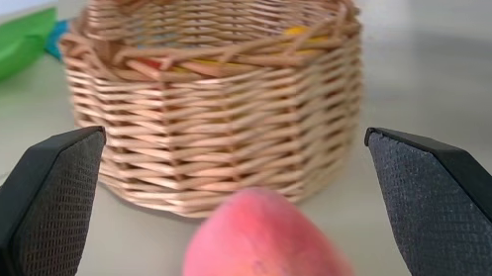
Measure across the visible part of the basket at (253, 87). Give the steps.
True size: about 17.3 cm
Endpoints: (74, 108), (361, 75)
Apparent size = sqrt((361 - 74)^2 + (108 - 75)^2) = 289 px
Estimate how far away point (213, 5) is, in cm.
35.3
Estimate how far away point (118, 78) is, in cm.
19.4
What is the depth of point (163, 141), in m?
0.20
